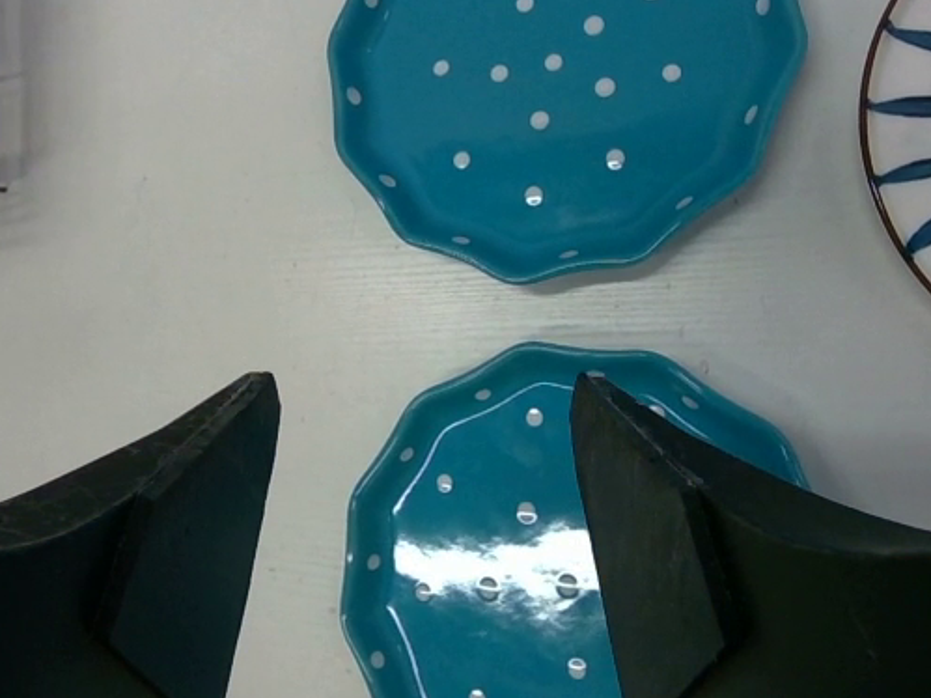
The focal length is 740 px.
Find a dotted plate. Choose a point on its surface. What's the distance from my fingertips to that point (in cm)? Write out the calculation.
Where the fingertips would meet: pixel (421, 391), depth: about 14.9 cm
Dotted plate: pixel (566, 49), depth: about 31.2 cm
Ahead = object depth - fingertip depth = 31.2 - 14.9 = 16.3 cm
Right of the fingertips: about 6.2 cm
Down from the fingertips: about -12.2 cm
Total distance = sqrt(ahead^2 + right^2 + down^2) = sqrt(16.3^2 + 6.2^2 + (-12.2)^2) = 21.3 cm
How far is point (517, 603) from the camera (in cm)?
30.1
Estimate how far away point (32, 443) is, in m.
0.41
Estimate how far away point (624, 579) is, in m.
0.11
